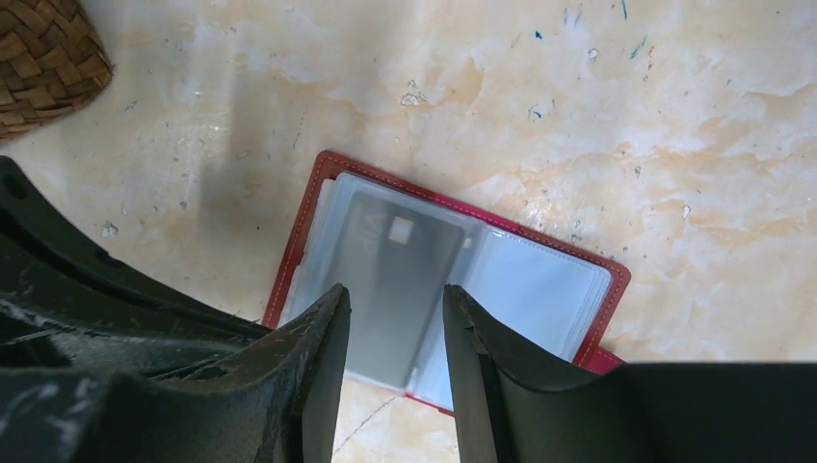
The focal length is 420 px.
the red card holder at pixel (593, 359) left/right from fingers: Right by 96 mm
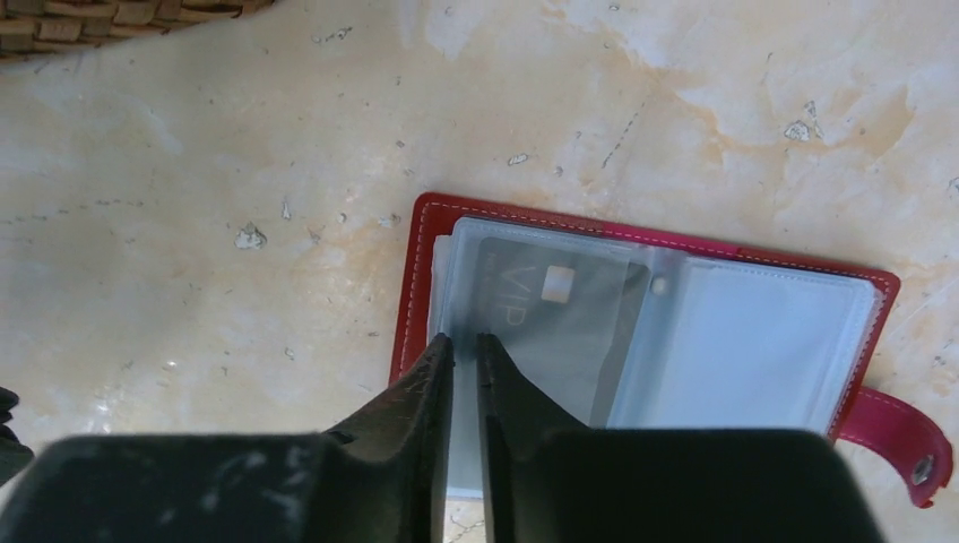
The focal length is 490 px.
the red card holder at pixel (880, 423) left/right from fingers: Right by 146 mm
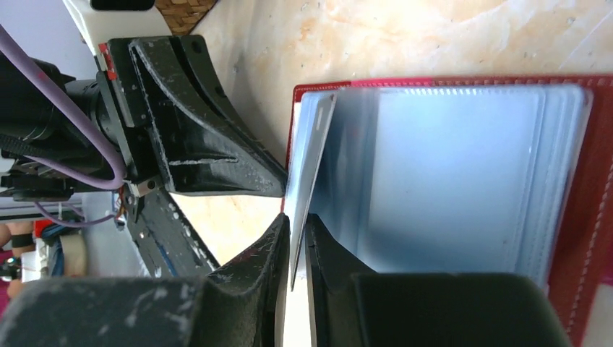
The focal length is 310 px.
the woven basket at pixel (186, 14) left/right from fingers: Left by 102 mm
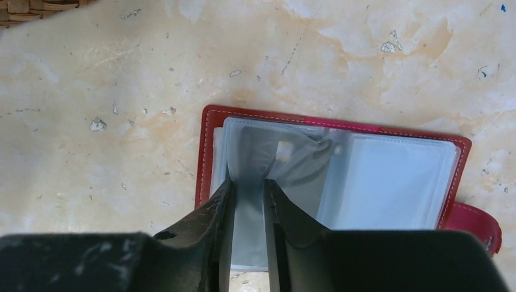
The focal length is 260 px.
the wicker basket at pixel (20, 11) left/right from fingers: Left by 107 mm
